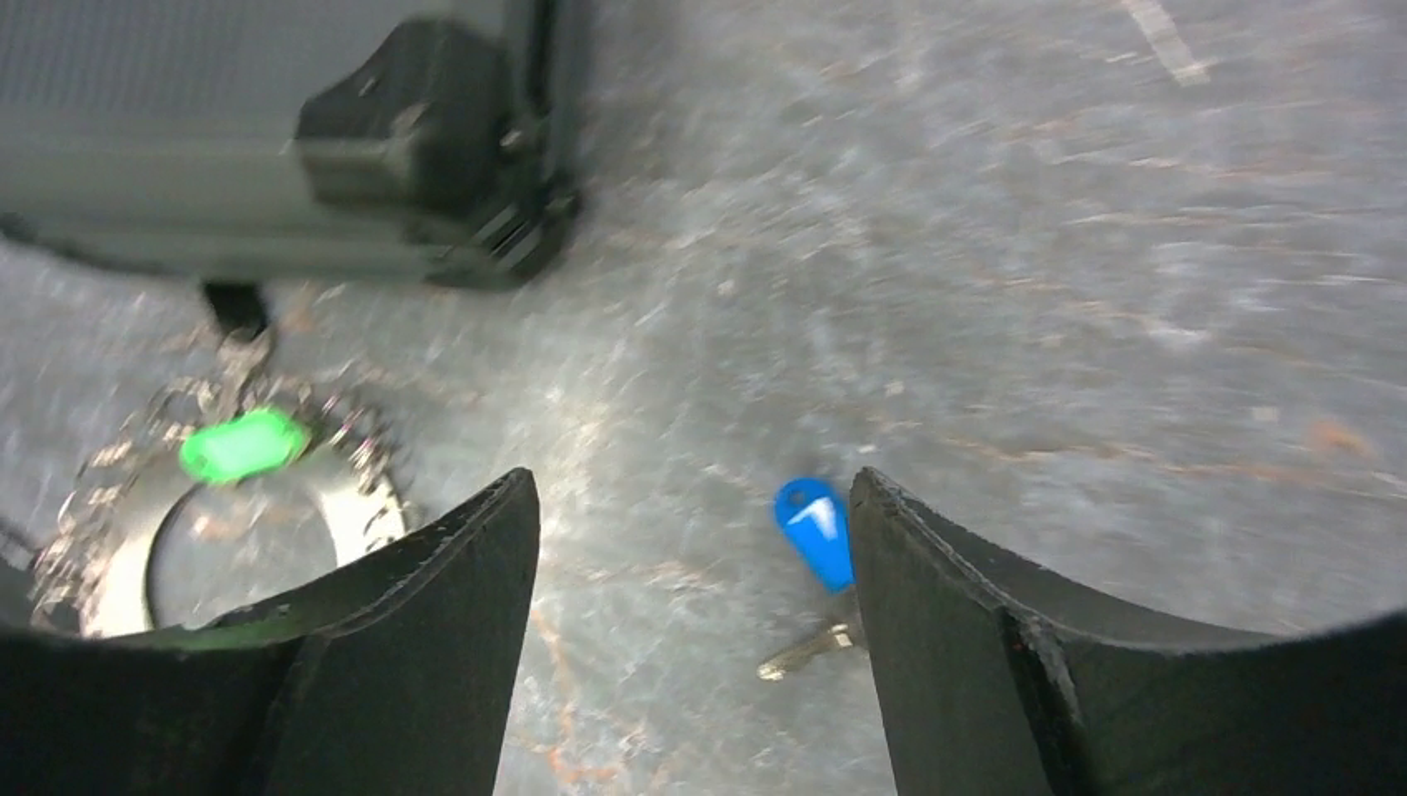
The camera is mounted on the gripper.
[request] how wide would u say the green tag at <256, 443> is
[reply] About 22mm.
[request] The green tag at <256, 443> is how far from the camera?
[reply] About 275mm.
